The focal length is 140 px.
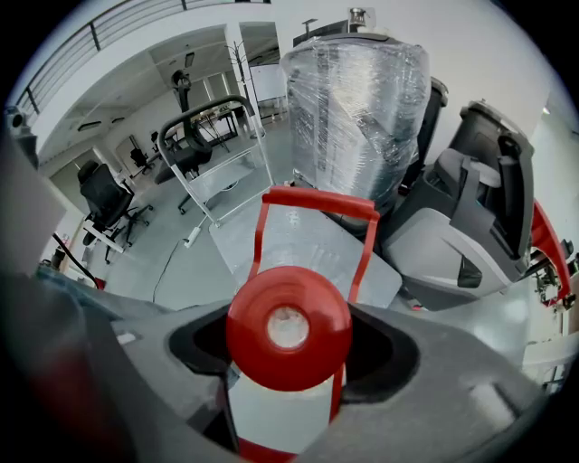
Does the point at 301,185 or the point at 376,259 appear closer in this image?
the point at 376,259

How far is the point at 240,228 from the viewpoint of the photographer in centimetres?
84.7

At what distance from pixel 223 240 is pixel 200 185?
0.356m

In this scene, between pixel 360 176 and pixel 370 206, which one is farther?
pixel 360 176

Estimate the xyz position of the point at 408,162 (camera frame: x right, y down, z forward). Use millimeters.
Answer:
(632, -400, 539)

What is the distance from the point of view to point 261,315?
0.244 ft

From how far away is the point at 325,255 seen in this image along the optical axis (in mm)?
696

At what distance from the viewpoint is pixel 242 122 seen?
109.41 inches

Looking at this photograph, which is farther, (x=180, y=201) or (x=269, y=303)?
(x=180, y=201)

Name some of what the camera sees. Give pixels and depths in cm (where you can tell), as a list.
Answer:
- grey floor-cleaning machine (470, 209)
- red cap (288, 328)
- red handle (317, 202): 10.9 cm

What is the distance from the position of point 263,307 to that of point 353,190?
0.711m

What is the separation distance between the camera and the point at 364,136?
16.90 inches

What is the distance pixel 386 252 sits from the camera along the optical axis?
645 mm

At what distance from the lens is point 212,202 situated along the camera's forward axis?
132.7cm

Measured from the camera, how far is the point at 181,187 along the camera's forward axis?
163.4 centimetres

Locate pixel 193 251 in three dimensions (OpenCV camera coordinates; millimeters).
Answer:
(-832, 128, 1018)

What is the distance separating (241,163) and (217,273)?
0.757m

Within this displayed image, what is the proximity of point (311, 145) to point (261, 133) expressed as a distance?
235.5 centimetres
